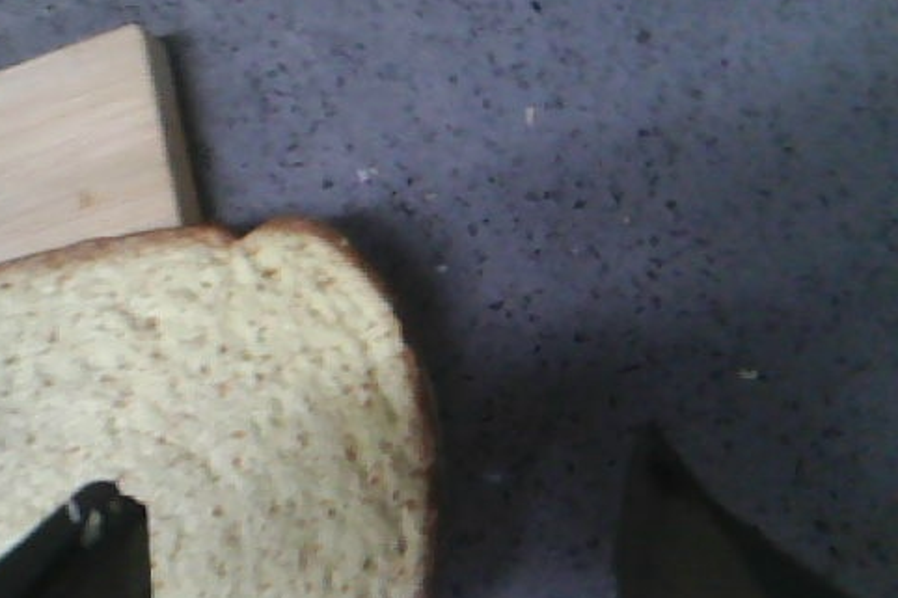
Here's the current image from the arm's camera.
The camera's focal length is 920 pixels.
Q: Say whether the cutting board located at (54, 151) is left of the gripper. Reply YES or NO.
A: YES
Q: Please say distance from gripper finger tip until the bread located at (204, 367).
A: Looks like 8.7 centimeters.
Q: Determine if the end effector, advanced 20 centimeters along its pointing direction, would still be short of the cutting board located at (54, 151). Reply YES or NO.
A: NO
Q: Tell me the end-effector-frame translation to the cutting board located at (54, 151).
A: Shift 8.0 centimeters left, 2.2 centimeters up and 13.0 centimeters forward.
